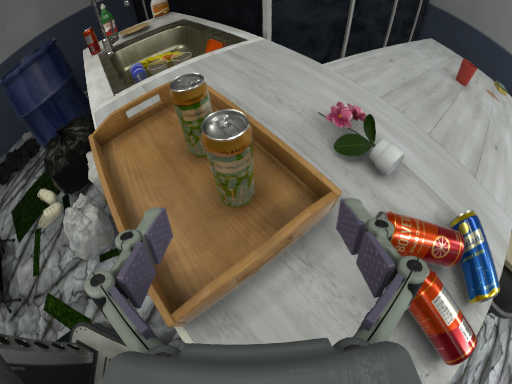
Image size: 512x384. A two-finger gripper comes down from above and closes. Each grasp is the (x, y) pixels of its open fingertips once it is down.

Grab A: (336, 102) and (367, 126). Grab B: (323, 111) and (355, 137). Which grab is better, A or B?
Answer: B

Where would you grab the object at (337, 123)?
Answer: [[320, 119], [355, 130]]

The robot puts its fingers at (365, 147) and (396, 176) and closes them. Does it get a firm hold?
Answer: Yes

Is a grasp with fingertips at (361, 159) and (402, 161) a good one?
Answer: No

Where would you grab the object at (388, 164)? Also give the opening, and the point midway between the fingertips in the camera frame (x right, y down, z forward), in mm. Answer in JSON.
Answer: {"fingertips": [[370, 142], [396, 180]], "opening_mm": 84, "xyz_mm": [216, -54, 347]}

